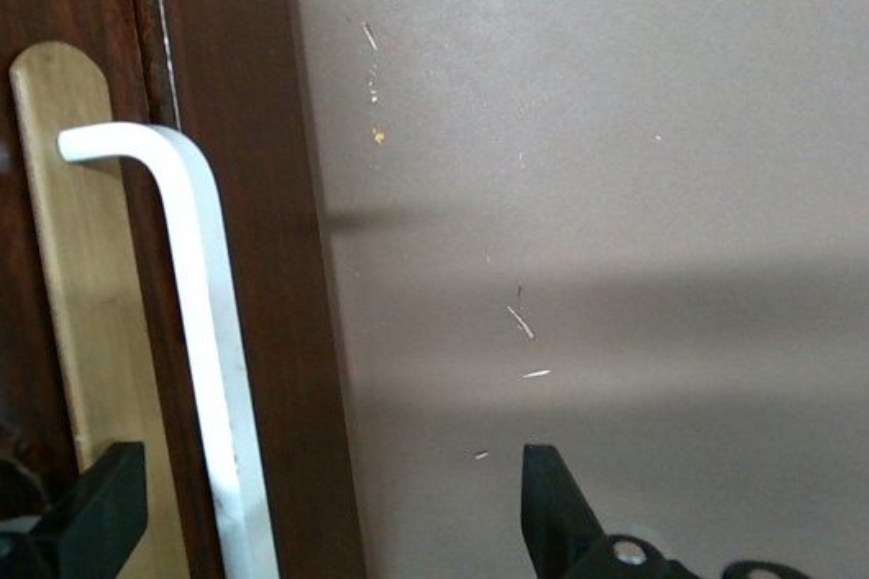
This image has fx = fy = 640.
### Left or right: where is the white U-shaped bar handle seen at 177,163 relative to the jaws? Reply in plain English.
The side of the gripper that the white U-shaped bar handle seen at 177,163 is on is the left.

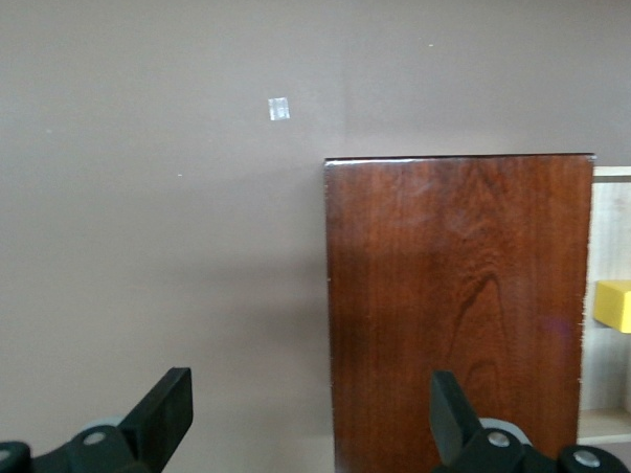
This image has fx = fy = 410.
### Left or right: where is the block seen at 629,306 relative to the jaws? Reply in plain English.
The side of the gripper that the block seen at 629,306 is on is the right.

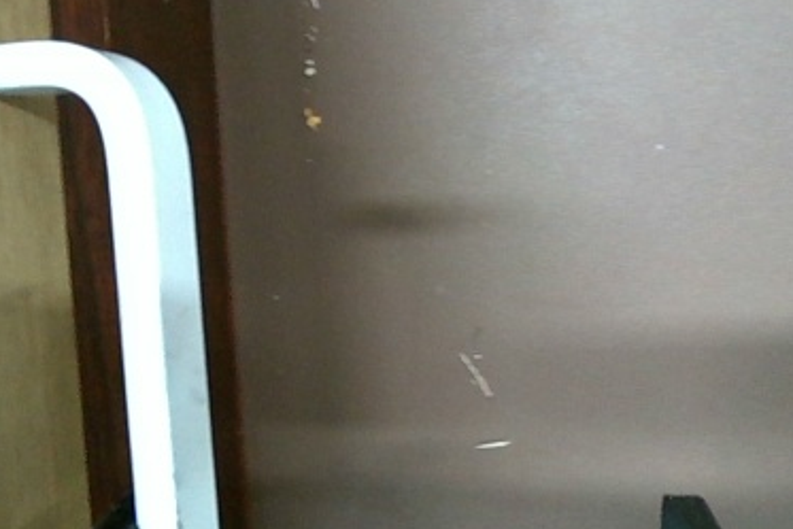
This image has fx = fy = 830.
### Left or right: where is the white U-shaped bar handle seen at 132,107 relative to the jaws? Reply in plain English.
The side of the gripper that the white U-shaped bar handle seen at 132,107 is on is the left.

